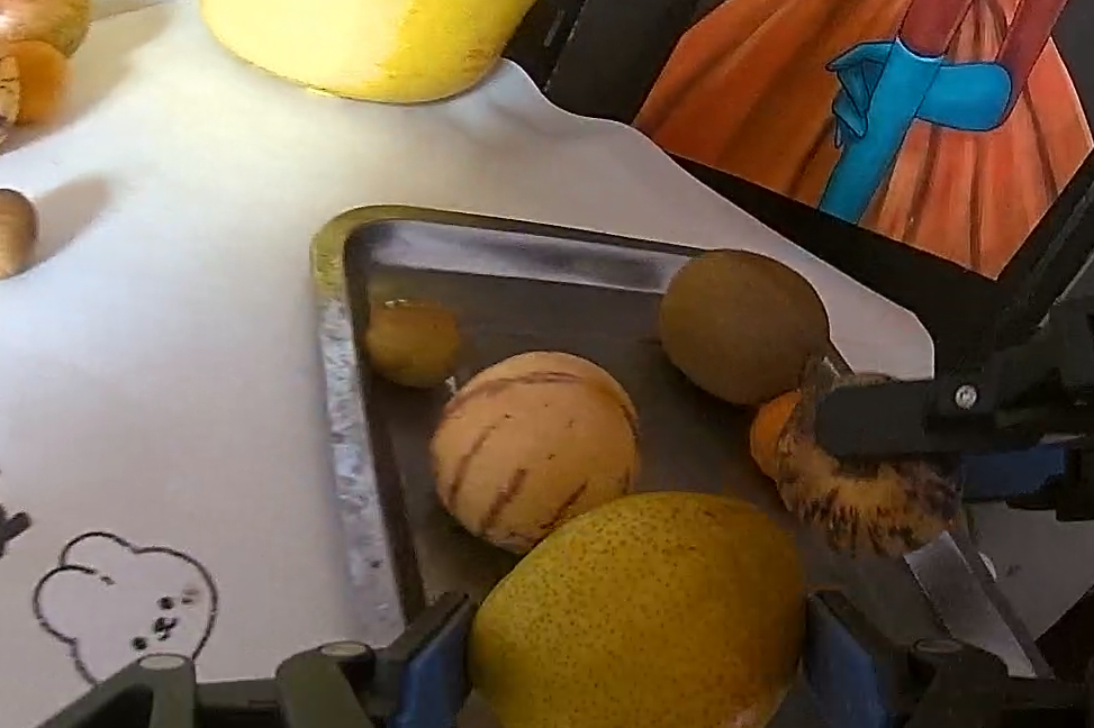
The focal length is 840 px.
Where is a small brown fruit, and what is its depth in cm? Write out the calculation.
Pixel: (412, 342)
Edge pixels: (363, 336), (460, 352)
Span in the image = sqrt((460 - 363)^2 + (352 - 336)^2) = 98 px
Physical span ≈ 2.9 cm
Depth = focal length * physical span / span in the image = 840 * 2.9 / 98 = 24.9 cm
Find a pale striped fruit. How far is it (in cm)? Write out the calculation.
Pixel: (535, 462)
Edge pixels: (437, 499), (625, 391)
Span in the image = sqrt((625 - 437)^2 + (499 - 391)^2) = 217 px
Physical span ≈ 5.3 cm
Depth = focal length * physical span / span in the image = 840 * 5.3 / 217 = 20.5 cm
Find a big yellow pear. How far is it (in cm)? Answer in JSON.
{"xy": [640, 636], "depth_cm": 12.5}
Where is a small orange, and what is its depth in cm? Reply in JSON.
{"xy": [38, 80], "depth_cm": 23.9}
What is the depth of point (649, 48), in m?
0.717
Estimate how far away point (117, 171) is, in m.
0.252
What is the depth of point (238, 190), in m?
0.277
